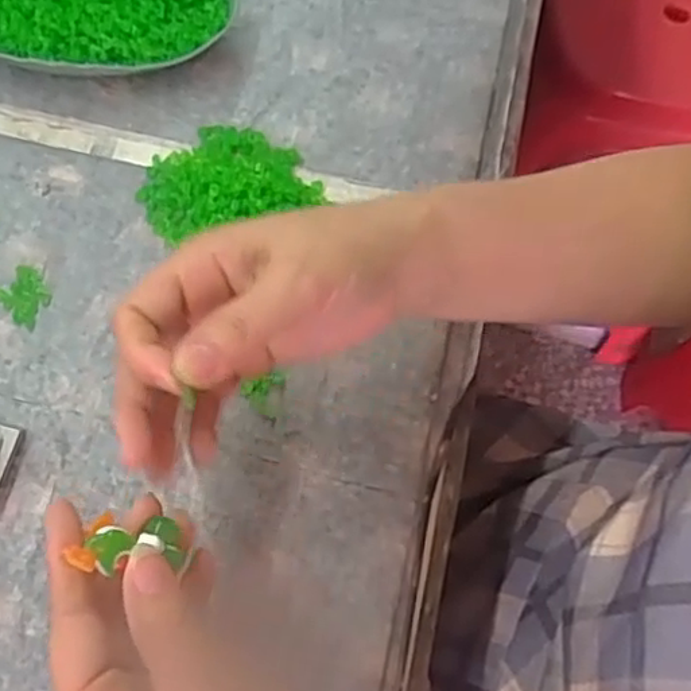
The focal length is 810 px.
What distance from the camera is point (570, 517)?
456 mm

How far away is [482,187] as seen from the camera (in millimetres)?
347

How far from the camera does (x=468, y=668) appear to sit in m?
0.424

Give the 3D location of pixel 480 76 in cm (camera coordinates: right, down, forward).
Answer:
(7.1, -15.5, 48.7)

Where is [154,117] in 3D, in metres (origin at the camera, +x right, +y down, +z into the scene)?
(-0.110, -0.130, 0.442)

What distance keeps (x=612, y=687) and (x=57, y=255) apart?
299 millimetres

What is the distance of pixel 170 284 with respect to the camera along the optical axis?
0.932 ft

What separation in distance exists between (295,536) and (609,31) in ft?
2.424

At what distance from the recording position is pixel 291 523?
1.173ft

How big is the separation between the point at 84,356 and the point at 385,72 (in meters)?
0.244

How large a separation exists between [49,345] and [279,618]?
164mm

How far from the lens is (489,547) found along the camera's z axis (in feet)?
1.530

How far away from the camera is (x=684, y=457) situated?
331 millimetres

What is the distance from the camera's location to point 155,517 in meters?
0.276

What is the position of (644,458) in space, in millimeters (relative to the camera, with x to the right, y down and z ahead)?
(149, 58, 475)

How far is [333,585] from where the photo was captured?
0.351 m
